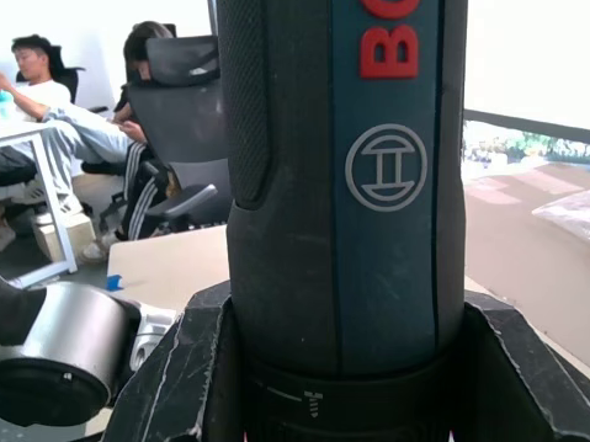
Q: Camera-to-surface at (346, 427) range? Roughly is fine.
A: 0.07 m.
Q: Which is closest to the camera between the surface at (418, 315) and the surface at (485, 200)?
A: The surface at (418, 315).
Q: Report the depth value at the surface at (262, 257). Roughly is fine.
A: 0.07 m.
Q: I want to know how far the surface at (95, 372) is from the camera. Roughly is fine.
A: 0.28 m.
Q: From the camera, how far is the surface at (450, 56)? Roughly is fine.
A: 0.06 m.
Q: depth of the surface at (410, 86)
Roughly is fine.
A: 0.06 m.
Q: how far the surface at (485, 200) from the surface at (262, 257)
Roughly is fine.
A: 0.75 m.
